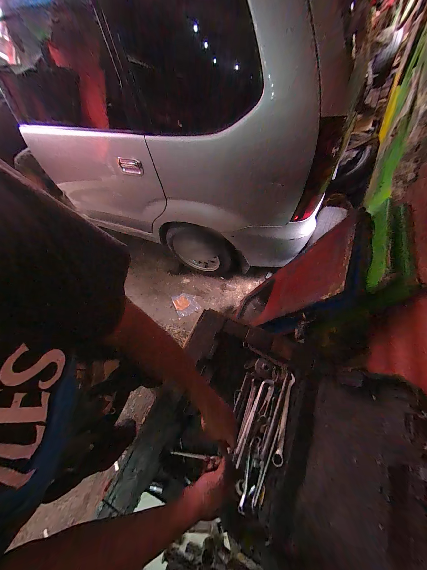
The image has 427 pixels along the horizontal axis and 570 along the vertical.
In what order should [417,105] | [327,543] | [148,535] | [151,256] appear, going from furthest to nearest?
[151,256]
[417,105]
[327,543]
[148,535]

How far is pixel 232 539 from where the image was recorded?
50.6 cm

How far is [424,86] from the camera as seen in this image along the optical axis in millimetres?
987

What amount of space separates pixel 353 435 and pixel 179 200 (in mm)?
1296

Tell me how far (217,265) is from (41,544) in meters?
1.479

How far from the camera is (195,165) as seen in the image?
39.64 inches

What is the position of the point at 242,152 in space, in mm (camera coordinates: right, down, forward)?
(136, -615, 893)

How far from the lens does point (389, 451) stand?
436 mm

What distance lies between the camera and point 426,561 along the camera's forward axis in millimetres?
322

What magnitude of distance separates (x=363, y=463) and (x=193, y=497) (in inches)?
15.80

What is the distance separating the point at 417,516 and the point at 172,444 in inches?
22.24

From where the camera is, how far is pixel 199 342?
28.26 inches

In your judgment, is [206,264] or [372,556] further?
[206,264]

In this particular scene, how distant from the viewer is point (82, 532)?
0.949 ft

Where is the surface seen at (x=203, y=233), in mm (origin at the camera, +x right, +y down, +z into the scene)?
(-73, -359, 1350)

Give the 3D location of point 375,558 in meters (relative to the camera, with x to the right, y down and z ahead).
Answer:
(0.307, 0.519, 0.366)

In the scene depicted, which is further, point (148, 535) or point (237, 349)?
point (237, 349)

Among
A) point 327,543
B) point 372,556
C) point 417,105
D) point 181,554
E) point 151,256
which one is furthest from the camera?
point 151,256

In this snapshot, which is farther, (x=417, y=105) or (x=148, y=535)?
(x=417, y=105)

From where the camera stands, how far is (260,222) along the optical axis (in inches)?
43.95

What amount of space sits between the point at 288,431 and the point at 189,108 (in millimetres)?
1207

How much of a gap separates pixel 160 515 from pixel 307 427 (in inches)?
17.18

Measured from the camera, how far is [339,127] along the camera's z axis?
2.332 feet
